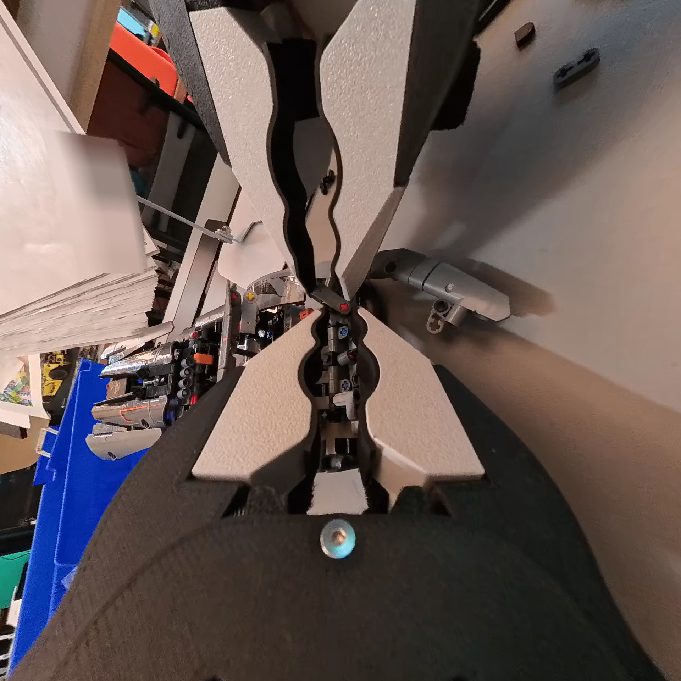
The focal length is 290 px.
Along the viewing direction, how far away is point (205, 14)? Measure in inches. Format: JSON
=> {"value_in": 3}
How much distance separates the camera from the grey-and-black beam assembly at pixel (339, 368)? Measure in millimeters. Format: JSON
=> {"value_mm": 145}
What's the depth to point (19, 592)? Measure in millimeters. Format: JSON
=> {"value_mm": 1687}
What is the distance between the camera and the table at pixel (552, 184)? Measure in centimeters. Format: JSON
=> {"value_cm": 12}
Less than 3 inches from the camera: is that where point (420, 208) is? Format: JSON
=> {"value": false}
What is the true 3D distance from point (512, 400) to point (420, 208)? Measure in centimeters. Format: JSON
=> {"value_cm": 12}
